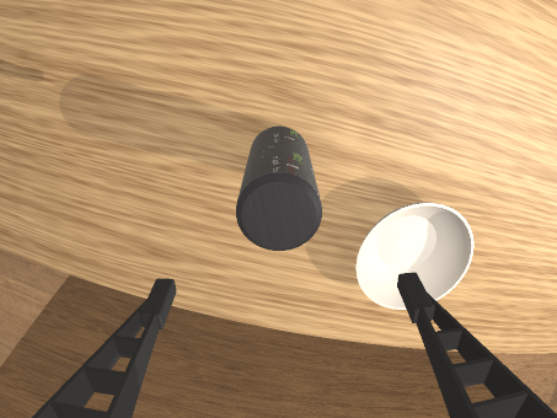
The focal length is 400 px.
Operator: how much to nudge the hand left or right for the bowl at (417, 250)
A rough figure will do.
Robot: Right 14cm
Operator: Lateral shift needed to align the end effector with the point at (338, 84)? A rough figure will do.
Robot: Right 5cm
Operator: Up-down offset from the TCP line to the can at (279, 192), per the wrist camera? A rough figure will do.
Robot: Up 2cm
Operator: Question for the scene: gripper goes 9cm ahead in its facing direction — is the bowl at (417, 250) still beyond it? (yes/no)
Robot: Yes
Operator: Gripper frame: the point at (338, 84)'s up/down offset from the tool axis? A rough figure will do.
Robot: Up 6cm
Operator: Would the can at (279, 192) remain out ahead of the end effector after it moves 10cm forward? (yes/no)
Robot: No
